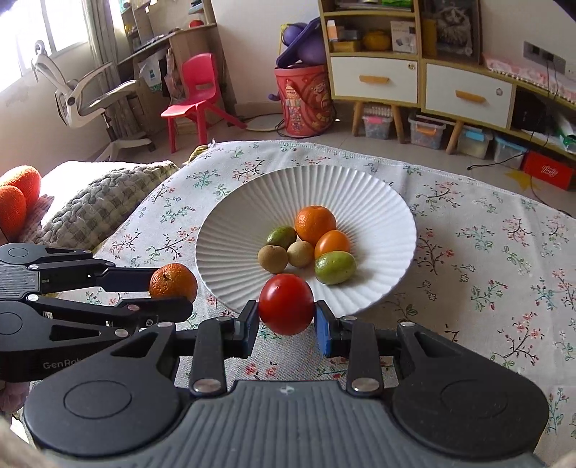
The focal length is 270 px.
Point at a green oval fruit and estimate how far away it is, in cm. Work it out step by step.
Pixel: (334, 267)
Edges: (315, 272), (355, 262)
Size in the image = sqrt((355 - 315)^2 + (272 - 262)^2) = 41 px
Actual size ≈ 3.4 cm
Depth = focal length * actual size / size in the image = 270 * 3.4 / 41 = 22.4 cm
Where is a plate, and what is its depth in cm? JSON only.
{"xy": [370, 213], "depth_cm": 26.5}
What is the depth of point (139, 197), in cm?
43.3
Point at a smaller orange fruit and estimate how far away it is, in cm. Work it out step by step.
Pixel: (333, 241)
Edges: (315, 246), (349, 239)
Size in the image = sqrt((349 - 315)^2 + (246 - 239)^2) = 35 px
Actual size ≈ 3.0 cm
Depth = focal length * actual size / size in the image = 270 * 3.0 / 35 = 23.1 cm
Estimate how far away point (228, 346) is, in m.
0.09
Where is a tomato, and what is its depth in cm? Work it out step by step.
Pixel: (287, 306)
Edges: (286, 273), (286, 335)
Size in the image = 335 - 273 = 62 px
Actual size ≈ 3.2 cm
Depth = focal length * actual size / size in the image = 270 * 3.2 / 62 = 13.9 cm
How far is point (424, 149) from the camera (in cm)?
100.9
